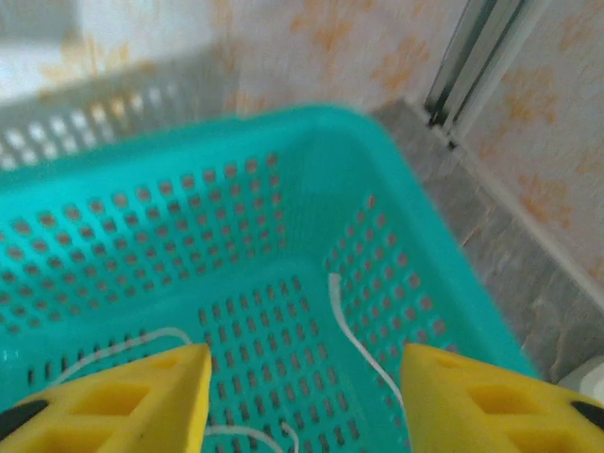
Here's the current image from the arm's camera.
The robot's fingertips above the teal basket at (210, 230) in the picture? No.
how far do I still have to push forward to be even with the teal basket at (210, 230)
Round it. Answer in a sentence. The teal basket at (210, 230) lies ahead of the gripper tips, along the gripper axis, by 0.11 metres.
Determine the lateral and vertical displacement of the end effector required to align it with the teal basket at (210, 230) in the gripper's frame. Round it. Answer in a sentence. In the gripper frame, pointing the fingers straight at the teal basket at (210, 230) calls for a shift of 0.05 metres left and 0.02 metres down.
